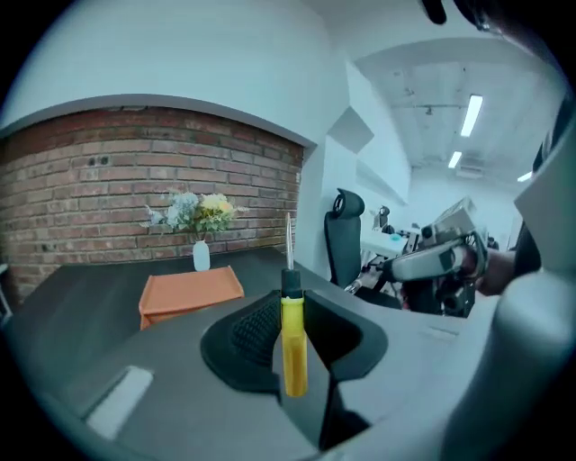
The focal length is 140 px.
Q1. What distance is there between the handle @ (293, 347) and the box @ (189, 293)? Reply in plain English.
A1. It comes to 304 millimetres.

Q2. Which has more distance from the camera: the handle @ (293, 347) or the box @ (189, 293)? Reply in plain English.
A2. It's the box.

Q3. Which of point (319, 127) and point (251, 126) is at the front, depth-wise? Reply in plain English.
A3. Going with point (251, 126).

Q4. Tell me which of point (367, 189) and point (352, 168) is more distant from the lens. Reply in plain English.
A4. That would be point (367, 189).

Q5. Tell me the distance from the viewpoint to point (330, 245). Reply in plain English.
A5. I'd estimate 653 millimetres.

